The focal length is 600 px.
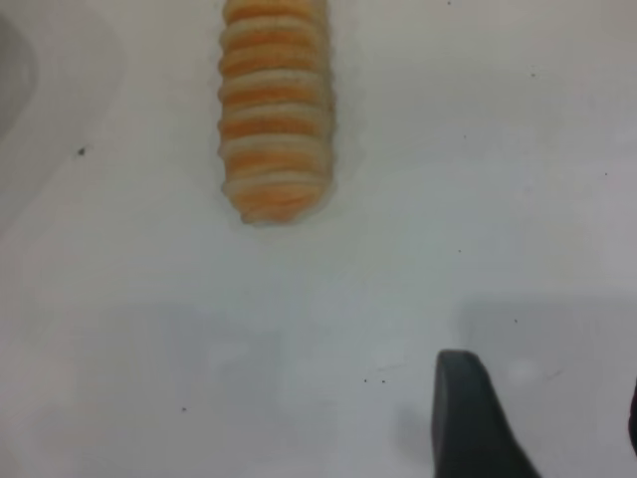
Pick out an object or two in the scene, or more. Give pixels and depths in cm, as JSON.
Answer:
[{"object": "long bread", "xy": [274, 111], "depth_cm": 32.1}]

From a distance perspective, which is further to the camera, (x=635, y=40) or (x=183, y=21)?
(x=183, y=21)

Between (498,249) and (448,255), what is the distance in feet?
0.086

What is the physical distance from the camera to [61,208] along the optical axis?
377 mm

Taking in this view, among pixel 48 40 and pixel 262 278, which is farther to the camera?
pixel 48 40

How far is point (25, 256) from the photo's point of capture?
0.376 metres

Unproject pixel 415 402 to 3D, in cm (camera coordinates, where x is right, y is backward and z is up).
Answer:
(5.4, -32.3, -8.5)

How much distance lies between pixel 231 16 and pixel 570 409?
0.908ft

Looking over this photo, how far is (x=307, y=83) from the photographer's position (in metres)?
0.325

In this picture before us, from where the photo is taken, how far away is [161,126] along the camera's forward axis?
1.228 ft

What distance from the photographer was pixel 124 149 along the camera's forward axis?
1.233 ft

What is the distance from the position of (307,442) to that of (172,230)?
14.5 cm

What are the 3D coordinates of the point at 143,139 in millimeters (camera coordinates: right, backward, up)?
(-104, -375, 64)

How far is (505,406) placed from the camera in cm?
31.6

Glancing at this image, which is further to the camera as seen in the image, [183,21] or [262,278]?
[183,21]

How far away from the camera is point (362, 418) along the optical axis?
327 mm

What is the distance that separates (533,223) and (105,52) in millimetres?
282

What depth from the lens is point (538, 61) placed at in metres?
0.341
